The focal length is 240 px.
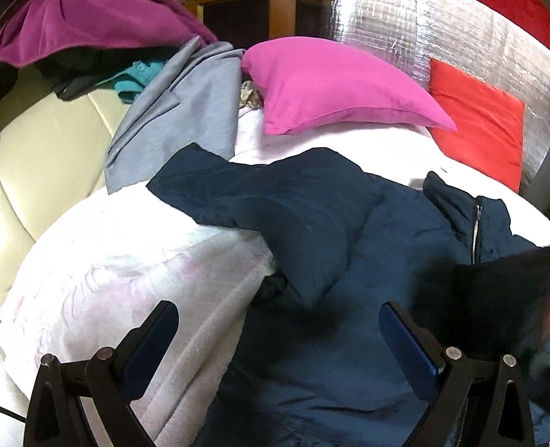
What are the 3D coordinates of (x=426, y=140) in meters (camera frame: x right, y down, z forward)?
(0.325, -0.182, 0.410)

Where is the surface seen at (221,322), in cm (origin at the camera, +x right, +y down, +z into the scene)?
(-4.7, 8.6, 18.9)

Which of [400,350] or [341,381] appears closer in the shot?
[400,350]

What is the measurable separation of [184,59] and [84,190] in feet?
1.068

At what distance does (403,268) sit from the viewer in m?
0.220

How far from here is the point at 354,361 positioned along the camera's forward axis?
0.156m

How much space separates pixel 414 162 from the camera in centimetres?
38.6

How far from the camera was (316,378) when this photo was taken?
0.147 meters

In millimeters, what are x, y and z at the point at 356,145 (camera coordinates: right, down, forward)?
(149, -145, 399)

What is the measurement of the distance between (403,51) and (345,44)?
21.1 centimetres

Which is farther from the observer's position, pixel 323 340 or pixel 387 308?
pixel 323 340

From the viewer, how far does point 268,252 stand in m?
0.246

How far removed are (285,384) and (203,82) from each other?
512mm

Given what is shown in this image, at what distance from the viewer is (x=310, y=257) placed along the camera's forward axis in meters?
0.177

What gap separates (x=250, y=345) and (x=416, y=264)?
7.50 inches

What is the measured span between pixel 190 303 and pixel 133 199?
224 millimetres

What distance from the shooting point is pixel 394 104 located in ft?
1.051

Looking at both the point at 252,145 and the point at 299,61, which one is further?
the point at 252,145

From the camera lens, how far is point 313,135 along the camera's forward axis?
16.57 inches

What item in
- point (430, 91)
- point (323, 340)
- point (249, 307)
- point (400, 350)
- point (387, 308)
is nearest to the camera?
point (400, 350)

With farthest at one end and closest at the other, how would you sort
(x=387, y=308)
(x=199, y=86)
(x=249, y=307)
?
(x=199, y=86) > (x=249, y=307) > (x=387, y=308)

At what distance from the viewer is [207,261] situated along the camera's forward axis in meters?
0.239

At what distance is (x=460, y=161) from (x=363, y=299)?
574 millimetres
